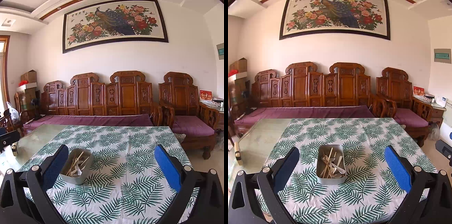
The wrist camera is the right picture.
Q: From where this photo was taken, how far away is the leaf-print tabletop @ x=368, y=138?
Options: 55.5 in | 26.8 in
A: 26.8 in
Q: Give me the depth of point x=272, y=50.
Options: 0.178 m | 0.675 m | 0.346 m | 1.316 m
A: 1.316 m
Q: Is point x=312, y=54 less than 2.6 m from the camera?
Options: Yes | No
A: Yes
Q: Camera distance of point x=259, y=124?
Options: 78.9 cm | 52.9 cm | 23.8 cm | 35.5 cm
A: 78.9 cm
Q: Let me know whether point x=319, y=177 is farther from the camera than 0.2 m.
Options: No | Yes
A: Yes
